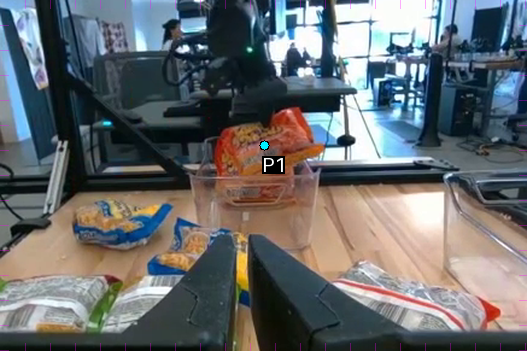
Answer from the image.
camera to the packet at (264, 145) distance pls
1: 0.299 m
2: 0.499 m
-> 2
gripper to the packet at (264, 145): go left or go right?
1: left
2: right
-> 2
